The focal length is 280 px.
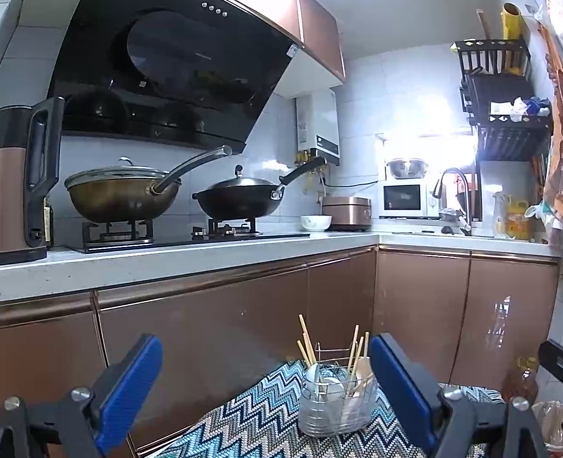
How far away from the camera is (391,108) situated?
171.0 centimetres

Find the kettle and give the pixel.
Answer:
(17, 185)

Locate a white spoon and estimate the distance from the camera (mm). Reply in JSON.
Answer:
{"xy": [313, 378], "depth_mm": 401}

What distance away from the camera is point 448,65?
140.1 centimetres

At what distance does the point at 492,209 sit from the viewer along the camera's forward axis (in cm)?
130.5

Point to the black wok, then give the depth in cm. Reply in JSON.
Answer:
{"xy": [244, 198], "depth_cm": 86.9}

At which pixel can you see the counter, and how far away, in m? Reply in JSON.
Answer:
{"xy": [163, 266], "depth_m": 0.425}

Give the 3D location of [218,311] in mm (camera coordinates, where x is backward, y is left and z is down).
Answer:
(-521, 126, 162)

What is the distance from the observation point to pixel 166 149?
102.6 cm

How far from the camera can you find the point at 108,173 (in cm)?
51.0

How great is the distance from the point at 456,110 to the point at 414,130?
34.5cm

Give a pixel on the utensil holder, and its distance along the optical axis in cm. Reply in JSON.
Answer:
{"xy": [336, 405], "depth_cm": 39.2}

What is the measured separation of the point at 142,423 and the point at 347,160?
6.255 feet

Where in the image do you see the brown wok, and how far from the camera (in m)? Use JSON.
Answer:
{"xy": [118, 194], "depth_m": 0.544}

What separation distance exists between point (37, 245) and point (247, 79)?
0.93 m

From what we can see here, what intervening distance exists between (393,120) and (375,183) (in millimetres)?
472

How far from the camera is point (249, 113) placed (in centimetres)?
112.8

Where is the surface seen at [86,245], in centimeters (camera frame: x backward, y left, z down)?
(-55.9, 47.9, 2.8)

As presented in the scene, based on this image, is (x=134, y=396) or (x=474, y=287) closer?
(x=134, y=396)

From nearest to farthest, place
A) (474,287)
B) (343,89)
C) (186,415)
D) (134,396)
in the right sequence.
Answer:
(134,396) → (186,415) → (474,287) → (343,89)

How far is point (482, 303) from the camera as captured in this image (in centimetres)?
91.7

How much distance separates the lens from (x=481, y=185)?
4.413 feet

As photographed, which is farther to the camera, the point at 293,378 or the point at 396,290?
the point at 396,290
